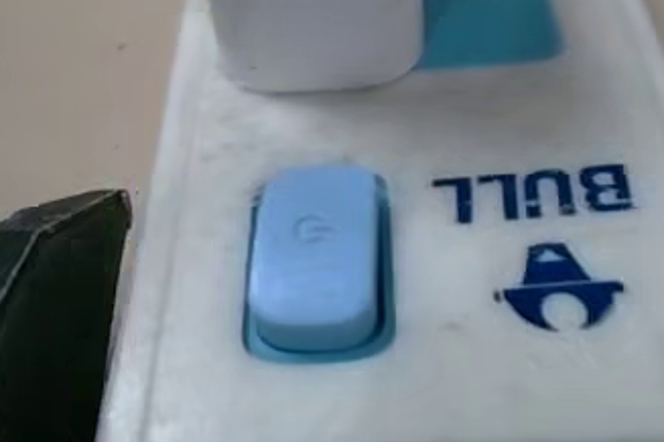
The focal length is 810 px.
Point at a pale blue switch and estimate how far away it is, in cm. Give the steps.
Position in the image: (315, 252)
Endpoints: (250, 259), (378, 259)
Size in pixels = 378 − 250 = 128 px
True size ≈ 1.1 cm
Distance = focal length × true size / size in pixels = 810 × 1.1 / 128 = 7.0 cm
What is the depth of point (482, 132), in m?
0.081
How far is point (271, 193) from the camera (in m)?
0.077
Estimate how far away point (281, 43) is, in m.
0.084
